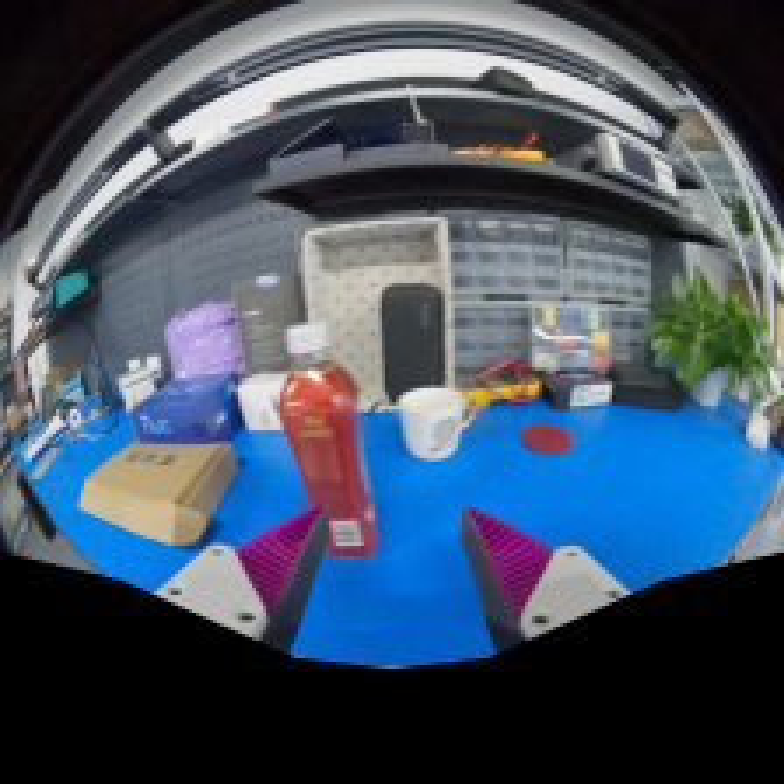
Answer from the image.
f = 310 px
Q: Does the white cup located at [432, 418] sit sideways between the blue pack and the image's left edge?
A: no
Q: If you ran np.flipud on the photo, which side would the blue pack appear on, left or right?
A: left
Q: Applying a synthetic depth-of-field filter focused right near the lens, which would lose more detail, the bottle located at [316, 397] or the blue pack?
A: the blue pack
